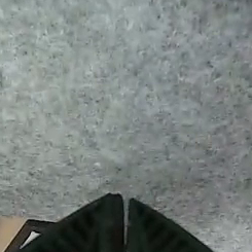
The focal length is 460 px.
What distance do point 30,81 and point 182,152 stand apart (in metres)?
0.068

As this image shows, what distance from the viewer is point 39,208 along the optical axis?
0.230 m

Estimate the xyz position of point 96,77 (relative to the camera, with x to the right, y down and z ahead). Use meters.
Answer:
(-0.011, -0.018, 0.177)

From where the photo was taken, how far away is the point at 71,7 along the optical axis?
0.525 ft

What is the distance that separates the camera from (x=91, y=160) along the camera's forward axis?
0.673ft

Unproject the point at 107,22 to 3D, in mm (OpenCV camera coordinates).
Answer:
(-6, -36, 162)

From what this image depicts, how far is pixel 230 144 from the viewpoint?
18.8 centimetres

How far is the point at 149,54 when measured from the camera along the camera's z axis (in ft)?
0.548

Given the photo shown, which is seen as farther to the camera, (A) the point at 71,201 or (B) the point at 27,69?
(A) the point at 71,201

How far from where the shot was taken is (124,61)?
170 mm

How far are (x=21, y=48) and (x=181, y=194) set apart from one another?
95mm

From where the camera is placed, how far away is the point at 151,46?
0.541ft

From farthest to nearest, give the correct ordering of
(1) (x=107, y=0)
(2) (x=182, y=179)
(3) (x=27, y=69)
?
1. (2) (x=182, y=179)
2. (3) (x=27, y=69)
3. (1) (x=107, y=0)

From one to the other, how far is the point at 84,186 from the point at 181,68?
7.9 cm

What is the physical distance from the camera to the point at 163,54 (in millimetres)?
166

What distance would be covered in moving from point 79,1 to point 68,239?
8.3cm

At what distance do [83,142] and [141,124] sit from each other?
2.8 centimetres

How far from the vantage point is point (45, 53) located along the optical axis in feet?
0.568

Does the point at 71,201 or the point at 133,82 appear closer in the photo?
the point at 133,82

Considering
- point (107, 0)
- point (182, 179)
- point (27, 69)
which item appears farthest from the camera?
point (182, 179)

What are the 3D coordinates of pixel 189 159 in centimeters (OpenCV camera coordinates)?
(2.7, 1.5, 19.7)

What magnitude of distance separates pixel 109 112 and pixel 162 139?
0.082 ft

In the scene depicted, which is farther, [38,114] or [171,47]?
[38,114]
